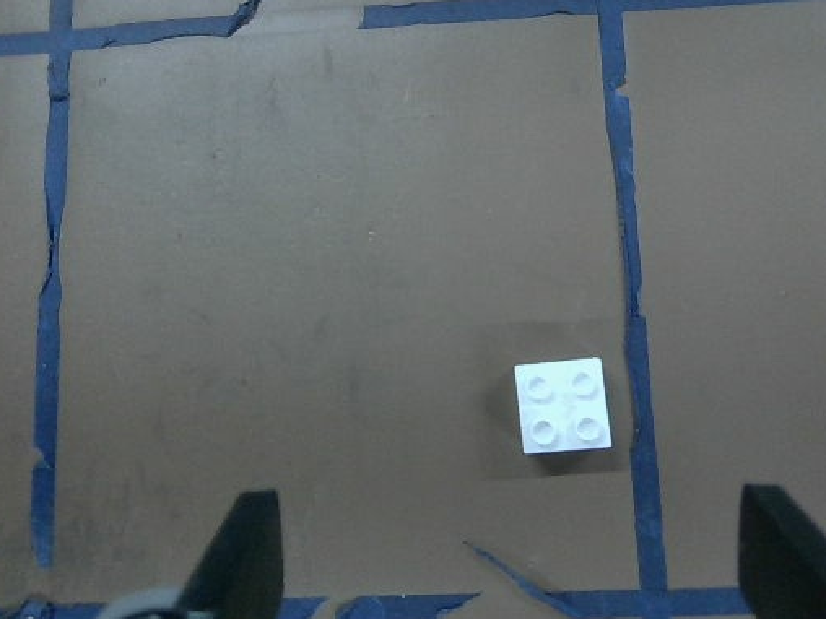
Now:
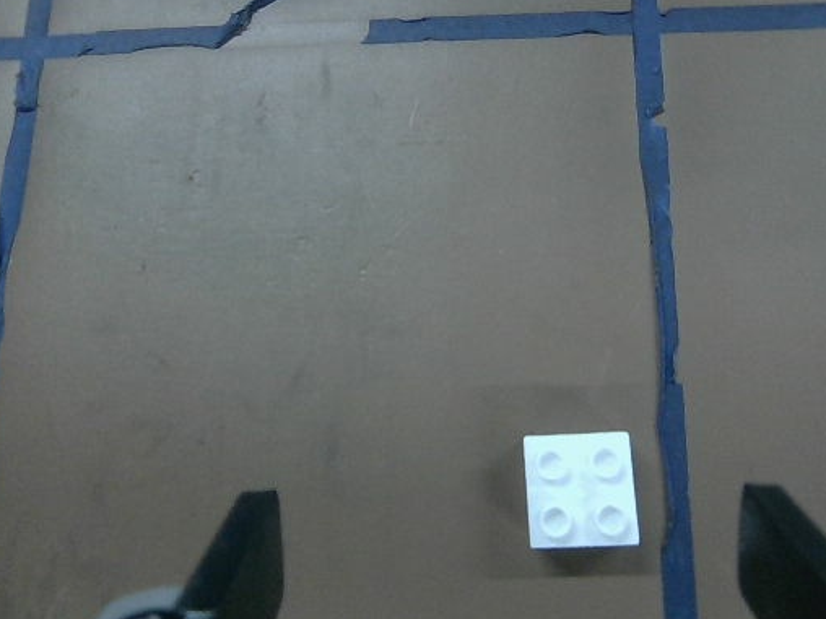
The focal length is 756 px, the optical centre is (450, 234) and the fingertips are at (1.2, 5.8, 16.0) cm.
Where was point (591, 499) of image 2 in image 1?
[571, 413]
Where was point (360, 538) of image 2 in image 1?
[382, 454]
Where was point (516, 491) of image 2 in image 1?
[510, 409]
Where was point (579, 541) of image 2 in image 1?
[563, 447]
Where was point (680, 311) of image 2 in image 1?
[642, 256]
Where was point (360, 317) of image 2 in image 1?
[371, 272]
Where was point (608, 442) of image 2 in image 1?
[584, 367]
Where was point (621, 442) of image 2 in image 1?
[595, 366]
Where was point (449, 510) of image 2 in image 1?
[455, 427]
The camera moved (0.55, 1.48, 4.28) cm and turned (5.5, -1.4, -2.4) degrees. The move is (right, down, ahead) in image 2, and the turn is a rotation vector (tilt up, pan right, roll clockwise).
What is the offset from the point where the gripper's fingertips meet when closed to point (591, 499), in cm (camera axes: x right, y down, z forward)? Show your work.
In image 1: (571, 413)
Lens distortion: small
With the camera's turn undone = (571, 413) rotated by (-5.5, 1.4, 2.4) degrees = (584, 498)
Parallax in x = 584 - 591 = -7 px, too small to triangulate
Depth ~ 22.2 cm
Right of the camera = (x - centre x) * depth / focal length = (591 - 450) * 22.2 / 756 = 4.1 cm
Down from the camera = (y - centre y) * depth / focal length = (499 - 234) * 22.2 / 756 = 7.8 cm
From the fingertips = (right, down, depth) - fingertips = (4.1, 7.8, 22.2) - (1.2, 5.8, 16.0) = (2.9, 2.0, 6.2) cm
If I closed now, would that point be between the fingertips? no
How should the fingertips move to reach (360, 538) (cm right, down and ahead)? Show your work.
In image 1: (382, 454)
Lens distortion: small
With the camera's turn undone = (382, 454) rotated by (-5.5, 1.4, 2.4) degrees = (388, 532)
Parallax in x = 388 - 360 = 28 px
Pixels from centre = 388 - 450 = -62 px
Depth = (focal length * move right - pixels from centre * move ahead) / parallax = (756 * 0.55 - (-62) * 4.28) / 28 = (415.8 - (-265.36)) / 28 = 681.16 / 28 = 24.3 cm
Right of the camera = (x - centre x) * depth / focal length = (360 - 450) * 24.3 / 756 = -2.9 cm
Down from the camera = (y - centre y) * depth / focal length = (538 - 234) * 24.3 / 756 = 9.8 cm
From the fingertips = (right, down, depth) - fingertips = (-2.9, 9.8, 24.3) - (1.2, 5.8, 16.0) = (-4.1, 4.0, 8.3) cm
If I closed now, would that point be between the fingertips? no
